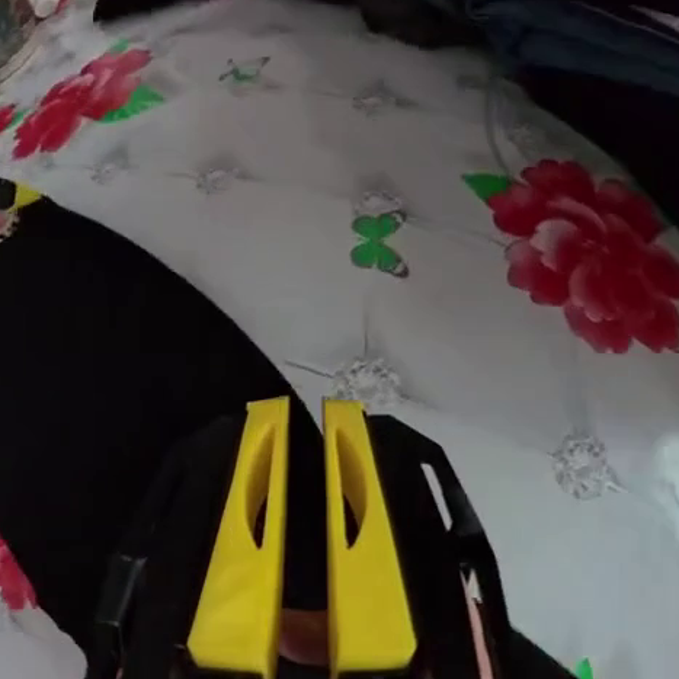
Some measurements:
Question: Could you estimate how far point (48, 130) is from the camera? Tell me briefly.
Answer: Maybe 0.466 metres.

Question: Please report the distance between the lens and point (553, 301). Tell me briefly.
Answer: About 0.275 metres from the camera.

Question: Taking depth into account, what's the distance between point (553, 301) and point (48, 130)? Tell me briefly.
Answer: Around 0.660 metres, point to point.

Question: From where this photo was taken, how far away is point (76, 70)? Tell me briefly.
Answer: Approximately 0.546 metres.

Question: Compute the depth of point (396, 381) in camera coordinates. Tell me briefly.
Answer: Looks like 0.258 metres.

Question: From this vantage point, how far off is point (483, 66)? Tell me briefly.
Answer: Approximately 0.404 metres.

